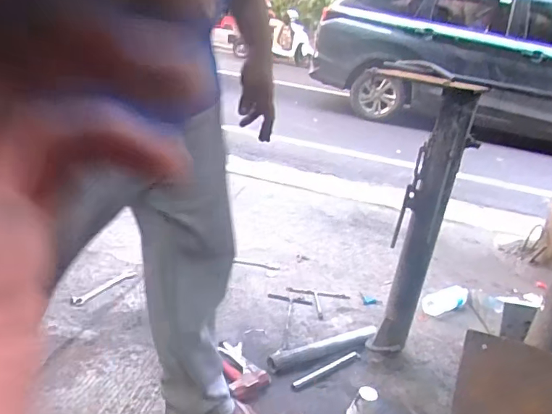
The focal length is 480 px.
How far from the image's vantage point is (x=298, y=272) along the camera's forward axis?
6.633 ft

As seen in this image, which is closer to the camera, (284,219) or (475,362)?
(475,362)

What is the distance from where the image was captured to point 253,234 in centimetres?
224.1

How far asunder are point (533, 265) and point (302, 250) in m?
1.168

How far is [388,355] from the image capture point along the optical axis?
1537 millimetres

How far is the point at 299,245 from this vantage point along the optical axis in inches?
88.07

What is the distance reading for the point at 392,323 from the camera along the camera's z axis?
150.1 centimetres

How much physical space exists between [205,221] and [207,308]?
20.1cm

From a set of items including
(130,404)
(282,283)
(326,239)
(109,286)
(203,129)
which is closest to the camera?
(203,129)

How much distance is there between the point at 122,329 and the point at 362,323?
0.814m

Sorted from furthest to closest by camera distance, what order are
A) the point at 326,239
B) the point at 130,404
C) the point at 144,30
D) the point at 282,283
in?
the point at 326,239 → the point at 282,283 → the point at 130,404 → the point at 144,30

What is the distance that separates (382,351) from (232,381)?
0.494 m

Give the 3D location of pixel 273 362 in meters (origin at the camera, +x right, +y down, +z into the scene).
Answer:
(-0.008, 0.461, 1.437)

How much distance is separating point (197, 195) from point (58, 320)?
2.651ft

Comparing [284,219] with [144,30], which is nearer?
[144,30]

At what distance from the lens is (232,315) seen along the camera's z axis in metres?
1.687

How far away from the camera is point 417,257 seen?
1392 millimetres

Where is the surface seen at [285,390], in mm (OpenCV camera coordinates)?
(25, 513, 1354)

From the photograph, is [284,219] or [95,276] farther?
[284,219]

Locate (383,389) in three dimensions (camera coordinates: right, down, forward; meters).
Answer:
(0.317, 0.539, 1.428)

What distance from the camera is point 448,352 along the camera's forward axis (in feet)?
5.377

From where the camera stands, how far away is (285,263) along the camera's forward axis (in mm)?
2058

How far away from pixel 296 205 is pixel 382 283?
0.901 meters
